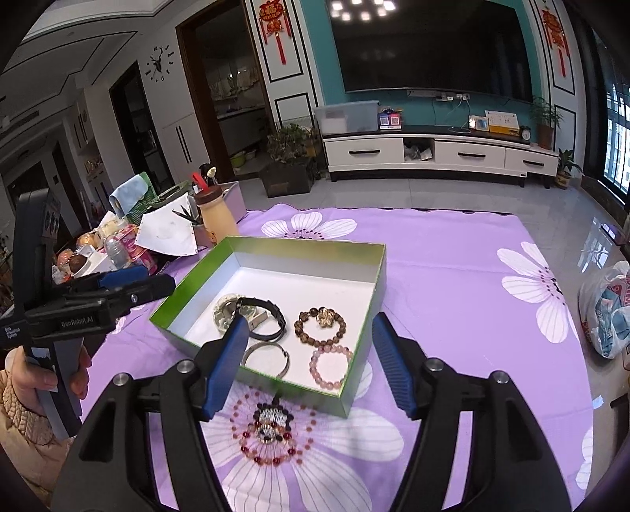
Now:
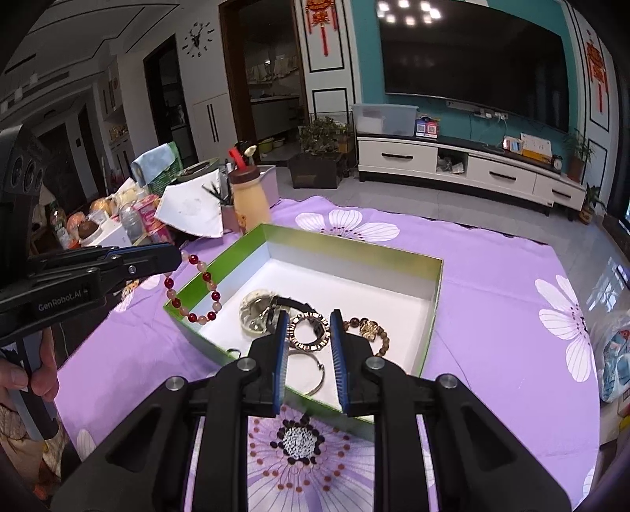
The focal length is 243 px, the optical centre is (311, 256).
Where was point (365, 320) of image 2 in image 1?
[322, 308]
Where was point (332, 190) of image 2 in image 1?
[305, 194]
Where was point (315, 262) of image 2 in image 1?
[277, 264]
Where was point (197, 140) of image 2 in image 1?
[170, 162]
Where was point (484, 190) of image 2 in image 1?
[454, 172]
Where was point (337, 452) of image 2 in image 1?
[305, 428]
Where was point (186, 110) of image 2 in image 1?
[156, 135]
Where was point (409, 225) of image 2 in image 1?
[367, 217]
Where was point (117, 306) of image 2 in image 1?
[114, 329]
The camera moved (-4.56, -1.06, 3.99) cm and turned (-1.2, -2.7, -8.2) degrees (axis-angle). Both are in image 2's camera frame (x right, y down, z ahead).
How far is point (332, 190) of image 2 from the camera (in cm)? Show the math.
In image 1: (305, 194)
Lens distortion: small
Without the rotation = (305, 194) rotated by (1.2, 2.7, 8.2) degrees = (326, 189)
Parallax in x = 326 − 332 = -6 px, too small to triangulate
Estimated depth ≈ 177.4 cm
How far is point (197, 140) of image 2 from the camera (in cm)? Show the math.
In image 1: (170, 162)
Lens distortion: too large to triangulate
Estimated depth ≈ 262.7 cm
